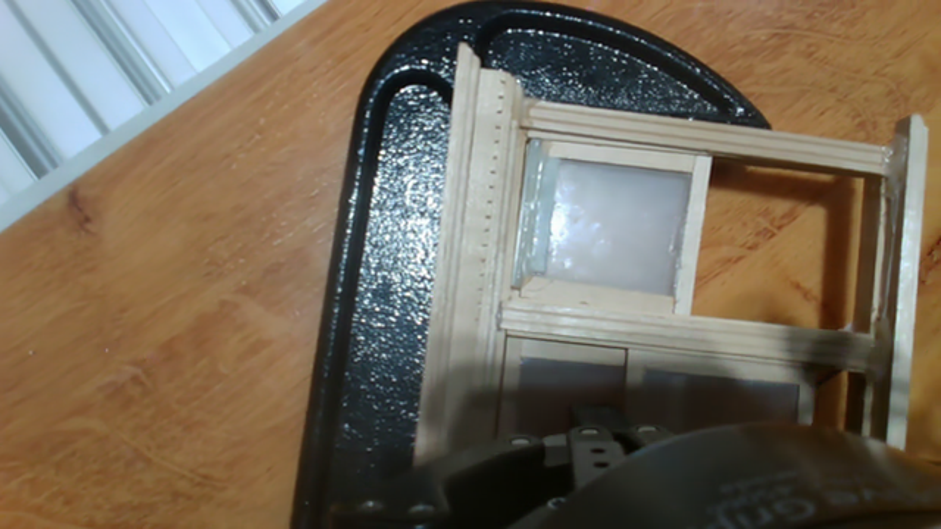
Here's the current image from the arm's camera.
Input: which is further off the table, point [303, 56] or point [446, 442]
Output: Point [446, 442] is higher.
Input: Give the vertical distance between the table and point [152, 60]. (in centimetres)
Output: It's 0.0 cm up.
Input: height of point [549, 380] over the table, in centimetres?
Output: Its height is 2.1 cm.
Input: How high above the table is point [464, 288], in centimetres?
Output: Its height is 3.3 cm.
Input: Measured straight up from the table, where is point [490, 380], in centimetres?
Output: Its height is 2.5 cm.
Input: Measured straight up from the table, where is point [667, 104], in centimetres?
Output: Its height is 1.8 cm.
